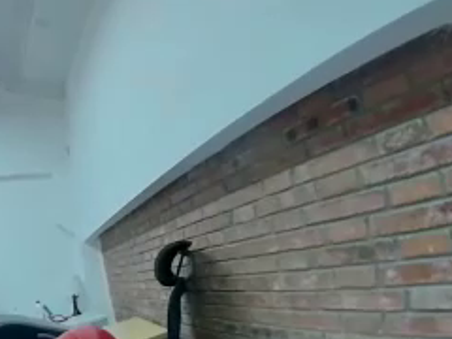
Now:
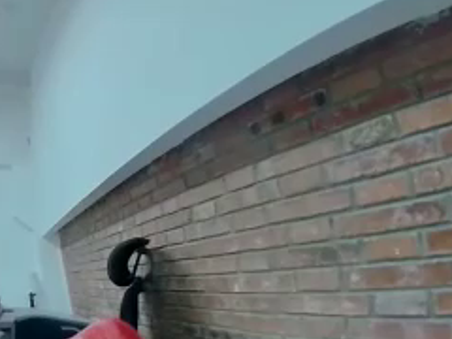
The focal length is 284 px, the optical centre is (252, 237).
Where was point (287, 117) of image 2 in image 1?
[321, 123]
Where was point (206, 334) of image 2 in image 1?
[247, 331]
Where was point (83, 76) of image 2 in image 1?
[121, 88]
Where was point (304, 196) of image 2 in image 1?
[340, 198]
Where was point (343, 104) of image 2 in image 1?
[375, 109]
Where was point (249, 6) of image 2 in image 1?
[281, 21]
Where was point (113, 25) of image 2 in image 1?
[148, 39]
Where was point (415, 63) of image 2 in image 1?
[441, 68]
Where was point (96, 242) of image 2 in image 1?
[138, 245]
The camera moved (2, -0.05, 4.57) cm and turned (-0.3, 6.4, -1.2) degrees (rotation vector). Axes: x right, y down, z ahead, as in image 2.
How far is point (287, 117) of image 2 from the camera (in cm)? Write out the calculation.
Match in image 1: (321, 123)
Lens distortion: too large to triangulate
Estimated depth ≈ 65.0 cm
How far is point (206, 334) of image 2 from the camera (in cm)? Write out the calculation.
Match in image 1: (247, 331)
Lens distortion: small
Without the rotation = (247, 331) rotated by (0.3, -6.4, 1.2) degrees = (213, 330)
Parallax in x = 213 - 206 = 7 px, too small to triangulate
Estimated depth ≈ 93.3 cm
